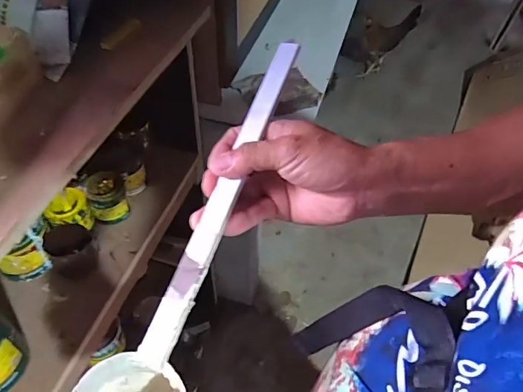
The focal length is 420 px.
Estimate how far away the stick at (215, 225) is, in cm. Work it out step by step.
Edges: (297, 43), (148, 364)
True size ≈ 28.8 cm
Apparent size = √((297 − 148)² + (364 − 43)²) = 354 px
Depth = focal length × true size ÷ apparent size = 420 × 28.8 ÷ 354 = 34.2 cm
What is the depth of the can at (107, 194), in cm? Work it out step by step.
Edges: (107, 171), (108, 224)
True size ≈ 10.1 cm
Apparent size = √((108 − 107)² + (224 − 171)²) = 53 px
Depth = focal length × true size ÷ apparent size = 420 × 10.1 ÷ 53 = 80.0 cm
